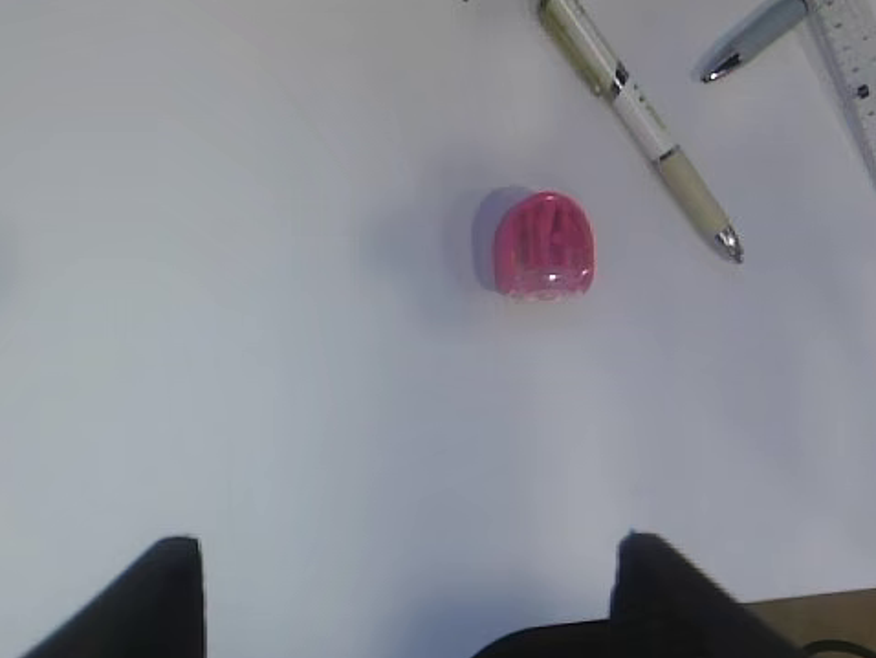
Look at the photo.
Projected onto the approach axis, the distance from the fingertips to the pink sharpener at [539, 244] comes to 23.9 centimeters.
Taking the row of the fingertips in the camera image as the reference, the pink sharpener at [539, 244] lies above it.
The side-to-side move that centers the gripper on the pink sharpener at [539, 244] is 5.2 centimeters right.
